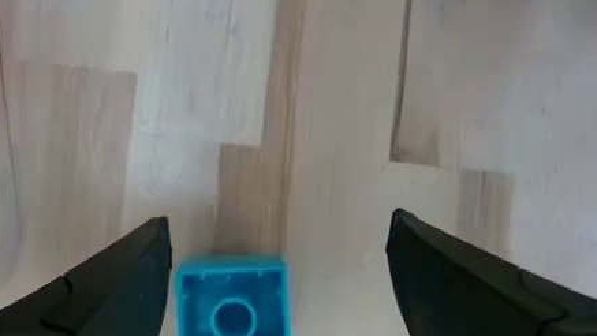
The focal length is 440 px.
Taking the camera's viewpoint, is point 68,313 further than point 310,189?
No

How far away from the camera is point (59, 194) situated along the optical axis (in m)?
0.141

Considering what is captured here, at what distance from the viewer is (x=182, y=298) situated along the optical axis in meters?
0.124

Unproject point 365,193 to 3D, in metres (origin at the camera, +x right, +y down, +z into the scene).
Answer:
(0.022, 0.009, 0.156)

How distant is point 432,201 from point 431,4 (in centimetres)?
6.7

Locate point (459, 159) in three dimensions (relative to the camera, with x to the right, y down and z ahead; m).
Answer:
(0.054, -0.003, 0.160)

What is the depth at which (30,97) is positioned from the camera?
0.460ft

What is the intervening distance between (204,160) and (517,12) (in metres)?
0.119

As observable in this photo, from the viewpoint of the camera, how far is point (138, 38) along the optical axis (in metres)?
0.145

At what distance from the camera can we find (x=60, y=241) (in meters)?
0.141

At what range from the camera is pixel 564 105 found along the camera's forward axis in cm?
16.5

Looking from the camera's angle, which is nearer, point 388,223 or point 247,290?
point 247,290

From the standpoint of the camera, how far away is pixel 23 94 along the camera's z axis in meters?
0.140

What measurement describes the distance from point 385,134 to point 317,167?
0.026 metres

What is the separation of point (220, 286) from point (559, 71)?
0.136 m

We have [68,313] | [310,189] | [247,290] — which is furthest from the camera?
[310,189]

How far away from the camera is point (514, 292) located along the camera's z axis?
0.233 ft
